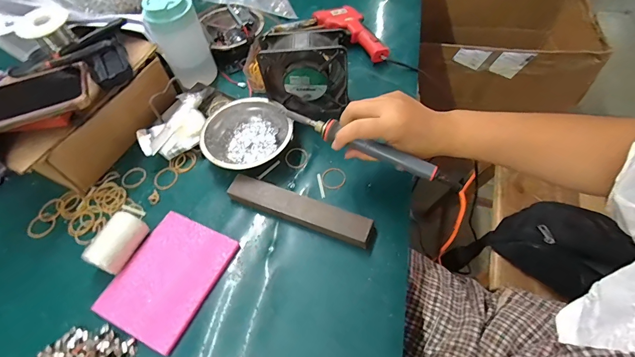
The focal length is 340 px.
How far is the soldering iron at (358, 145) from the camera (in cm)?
39.5
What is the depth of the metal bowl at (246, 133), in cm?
48.6
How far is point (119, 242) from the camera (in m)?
0.389
